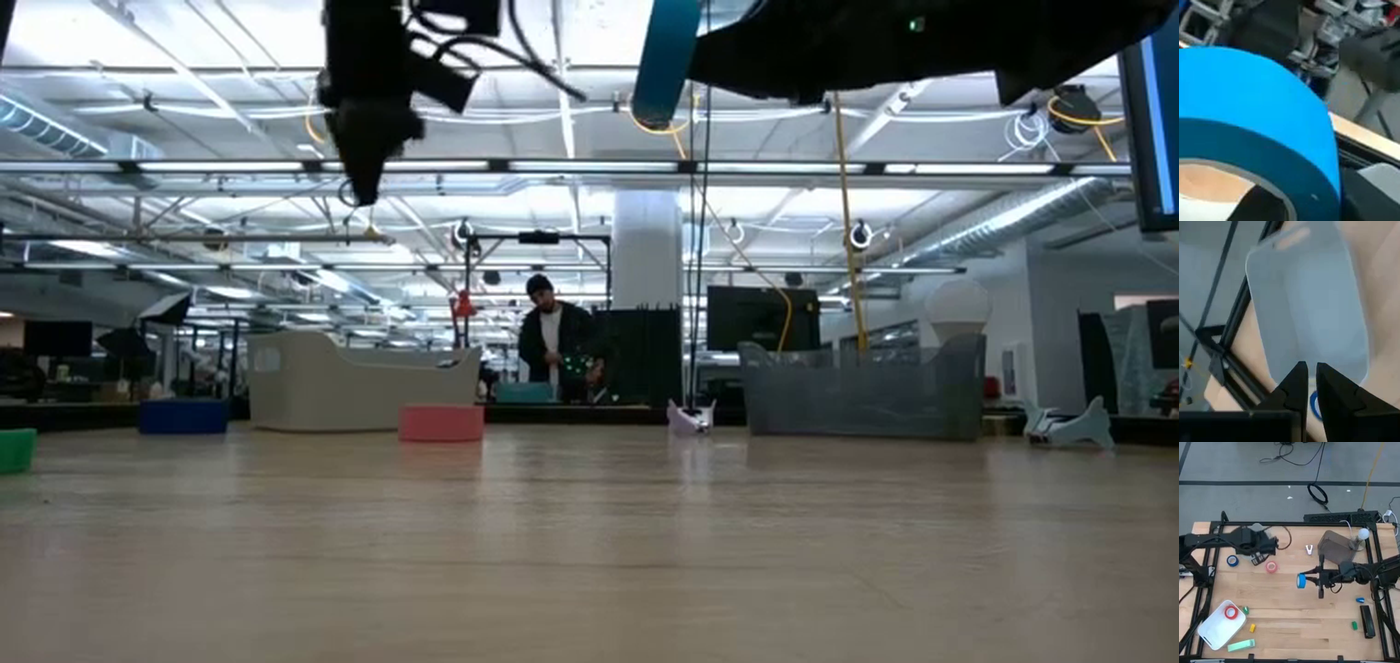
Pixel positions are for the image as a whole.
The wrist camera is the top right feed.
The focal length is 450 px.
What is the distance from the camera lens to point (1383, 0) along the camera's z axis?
2185 mm

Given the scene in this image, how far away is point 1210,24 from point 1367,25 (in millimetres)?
779

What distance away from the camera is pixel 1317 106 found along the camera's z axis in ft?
0.337

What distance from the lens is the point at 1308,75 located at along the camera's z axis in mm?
2364

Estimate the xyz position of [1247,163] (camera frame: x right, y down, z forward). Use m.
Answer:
(-0.008, 0.010, 0.083)

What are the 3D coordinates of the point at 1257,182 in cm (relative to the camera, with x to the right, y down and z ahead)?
(-0.6, 1.4, 8.6)

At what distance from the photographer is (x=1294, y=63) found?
2348mm

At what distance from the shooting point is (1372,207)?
0.084 meters

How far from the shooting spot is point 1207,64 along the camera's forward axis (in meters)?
0.092

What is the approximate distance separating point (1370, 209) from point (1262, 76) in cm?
3.4

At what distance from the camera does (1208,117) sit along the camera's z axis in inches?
3.14

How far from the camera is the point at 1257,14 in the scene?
562 millimetres

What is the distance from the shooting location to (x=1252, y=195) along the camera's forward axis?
0.090 metres

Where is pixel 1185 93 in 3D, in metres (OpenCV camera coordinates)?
(-0.020, -0.003, 0.085)

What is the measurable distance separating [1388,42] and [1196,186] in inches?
10.26
